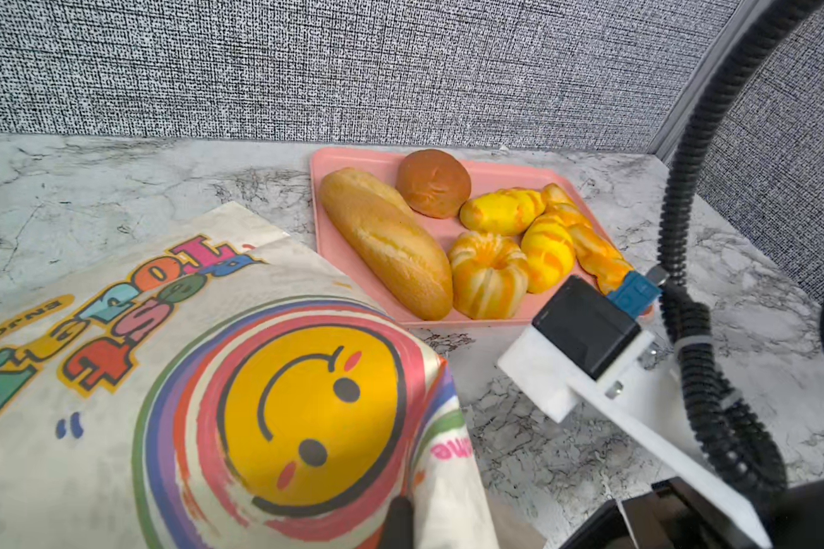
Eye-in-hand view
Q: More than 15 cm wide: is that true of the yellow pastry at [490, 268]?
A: no
